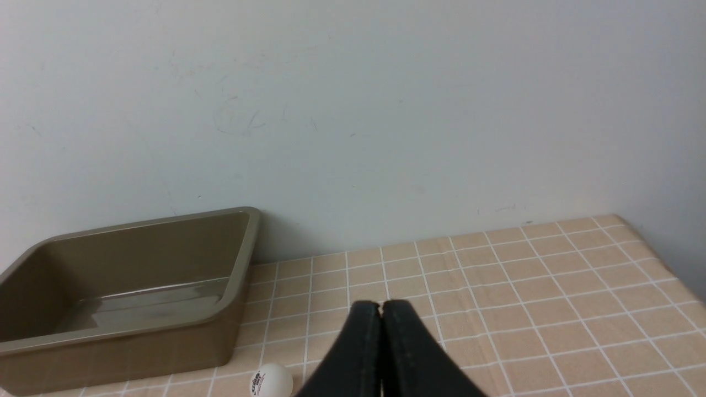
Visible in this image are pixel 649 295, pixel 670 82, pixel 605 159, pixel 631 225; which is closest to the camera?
pixel 649 295

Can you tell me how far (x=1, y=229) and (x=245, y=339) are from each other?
1.318ft

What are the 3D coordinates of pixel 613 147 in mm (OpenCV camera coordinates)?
(317, -76, 638)

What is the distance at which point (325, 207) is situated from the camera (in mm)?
676

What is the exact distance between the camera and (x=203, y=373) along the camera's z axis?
1.746 ft

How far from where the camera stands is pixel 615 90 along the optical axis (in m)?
0.604

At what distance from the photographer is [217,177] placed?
2.150 ft

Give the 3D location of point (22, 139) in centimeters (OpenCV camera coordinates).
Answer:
(-42.8, -8.5, 62.8)

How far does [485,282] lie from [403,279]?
9.8 cm

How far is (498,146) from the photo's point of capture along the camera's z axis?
637 millimetres

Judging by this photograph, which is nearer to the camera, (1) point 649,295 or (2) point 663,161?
(1) point 649,295

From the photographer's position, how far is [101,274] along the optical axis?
26.88 inches

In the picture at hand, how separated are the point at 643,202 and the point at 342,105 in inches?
16.63

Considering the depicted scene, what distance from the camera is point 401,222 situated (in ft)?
2.256

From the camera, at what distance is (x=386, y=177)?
2.152ft

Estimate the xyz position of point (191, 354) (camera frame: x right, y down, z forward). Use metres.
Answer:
(-0.177, 0.151, 0.515)

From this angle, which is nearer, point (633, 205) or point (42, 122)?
point (42, 122)

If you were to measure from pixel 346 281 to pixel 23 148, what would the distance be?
44.1cm

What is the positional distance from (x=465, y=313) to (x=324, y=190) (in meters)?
0.244

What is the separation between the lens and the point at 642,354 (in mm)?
460

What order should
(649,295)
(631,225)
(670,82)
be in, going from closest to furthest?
(649,295) → (670,82) → (631,225)

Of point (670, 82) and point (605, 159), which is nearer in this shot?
point (670, 82)

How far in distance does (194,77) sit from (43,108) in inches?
7.57
